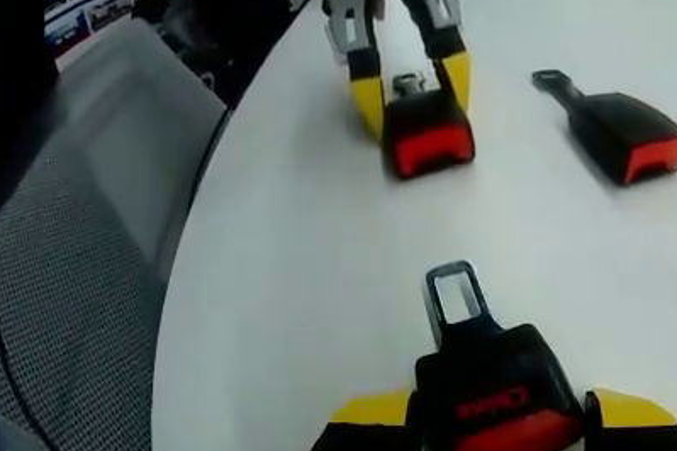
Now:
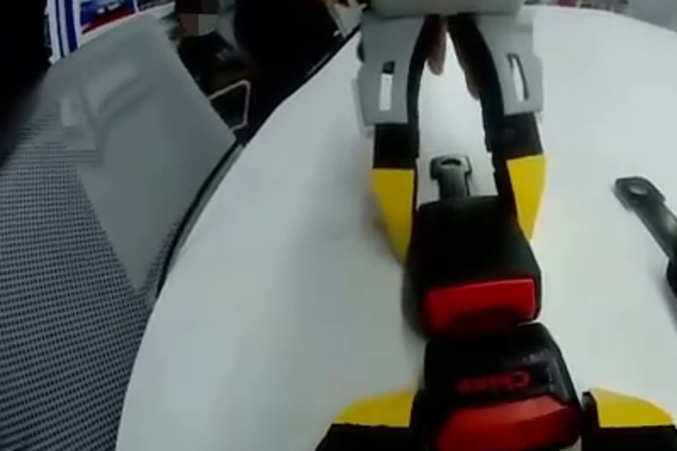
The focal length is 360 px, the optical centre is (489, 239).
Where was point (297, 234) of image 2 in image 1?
[293, 150]
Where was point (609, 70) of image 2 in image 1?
[543, 0]
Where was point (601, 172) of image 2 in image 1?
[523, 72]
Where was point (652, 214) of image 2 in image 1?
[560, 90]
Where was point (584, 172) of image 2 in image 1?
[509, 73]
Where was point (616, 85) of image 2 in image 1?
[547, 11]
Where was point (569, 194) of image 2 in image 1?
[496, 88]
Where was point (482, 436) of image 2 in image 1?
moved
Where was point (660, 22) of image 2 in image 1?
out of view
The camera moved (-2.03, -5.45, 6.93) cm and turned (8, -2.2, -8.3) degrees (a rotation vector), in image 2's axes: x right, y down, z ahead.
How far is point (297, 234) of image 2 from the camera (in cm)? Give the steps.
Match in image 1: (293, 150)
Lens distortion: too large to triangulate
Depth ≈ 20.3 cm
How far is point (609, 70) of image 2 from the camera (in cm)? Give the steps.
Match in image 1: (543, 0)
Lens distortion: too large to triangulate
Depth ≈ 50.3 cm
